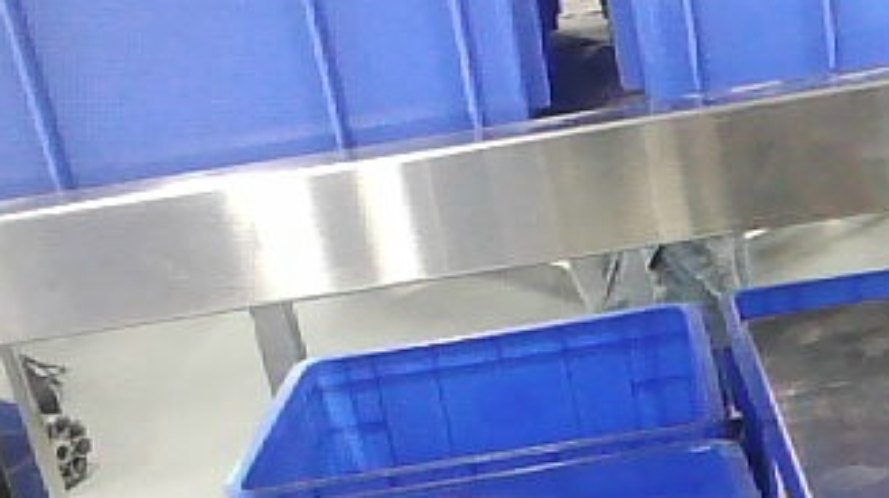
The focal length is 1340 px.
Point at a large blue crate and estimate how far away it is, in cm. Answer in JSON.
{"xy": [483, 404], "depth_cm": 137.5}
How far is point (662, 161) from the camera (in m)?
0.600
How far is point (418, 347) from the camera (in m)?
1.359
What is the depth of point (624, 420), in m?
1.376
